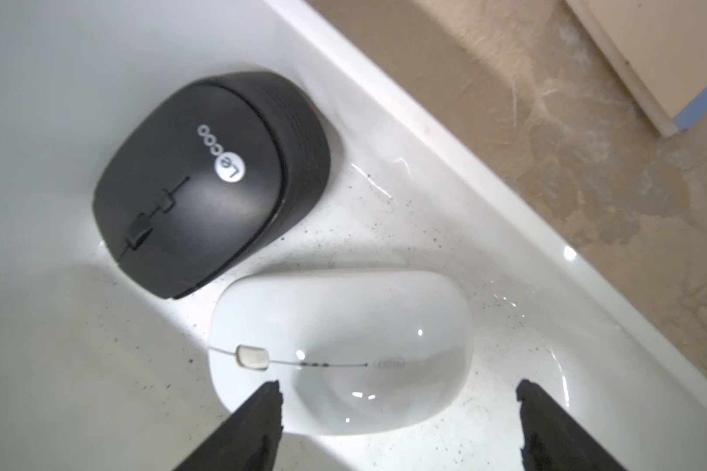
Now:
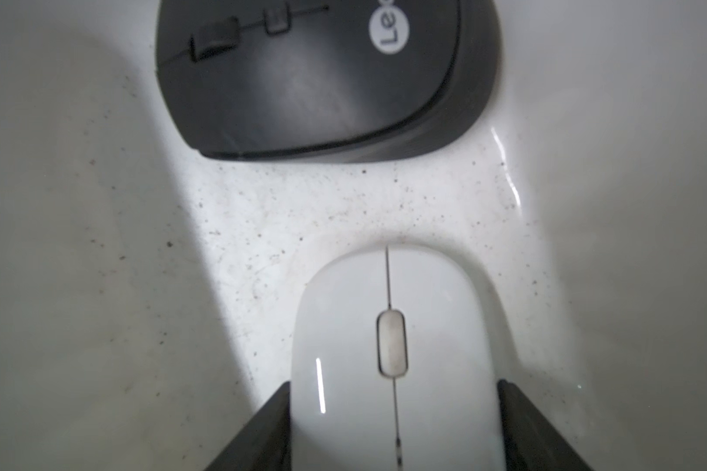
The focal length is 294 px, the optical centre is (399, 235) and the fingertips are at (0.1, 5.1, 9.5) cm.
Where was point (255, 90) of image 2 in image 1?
[178, 246]
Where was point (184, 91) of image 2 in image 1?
[140, 269]
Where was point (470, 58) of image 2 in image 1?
[295, 144]
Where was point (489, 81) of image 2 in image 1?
[321, 144]
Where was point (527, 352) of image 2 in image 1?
[455, 287]
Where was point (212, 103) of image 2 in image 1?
[160, 267]
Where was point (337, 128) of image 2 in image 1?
[242, 234]
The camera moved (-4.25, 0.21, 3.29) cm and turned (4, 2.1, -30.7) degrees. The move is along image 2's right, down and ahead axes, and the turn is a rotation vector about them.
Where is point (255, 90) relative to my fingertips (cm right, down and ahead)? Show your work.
Same point in image 1: (178, 246)
Lens distortion: small
Corrected for the turn = (178, 246) rotated by (-4, -2.1, 30.7) degrees = (184, 147)
Parallax in x = 184 - 255 = -71 px
Pixels from centre = 184 - 399 = -215 px
Depth = (focal length * move right - pixels from centre * move ahead) / parallax = (294 * (-4.25) - (-215) * 3.29) / (-71) = (-1249.5 - (-707.35)) / (-71) = -542.15 / (-71) = 7.6 cm
Right of the camera ~ -3.8 cm
Down from the camera ~ -3.5 cm
Offset = (right, down, depth) - fingertips = (-3.8, -3.5, 7.6) - (0.1, 5.1, 9.5) = (-3.9, -8.6, -1.9) cm
Between the fingers? no
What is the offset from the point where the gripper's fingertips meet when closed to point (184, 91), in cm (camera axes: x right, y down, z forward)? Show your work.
Same point in image 1: (140, 269)
Lens distortion: small, but non-square pixels can throw off triangulation
Depth ~ 8.3 cm
Right of the camera ~ -6.1 cm
Down from the camera ~ -3.8 cm
Offset = (right, down, depth) - fingertips = (-6.1, -3.8, 8.3) - (0.1, 5.1, 9.5) = (-6.2, -8.9, -1.2) cm
Between the fingers? no
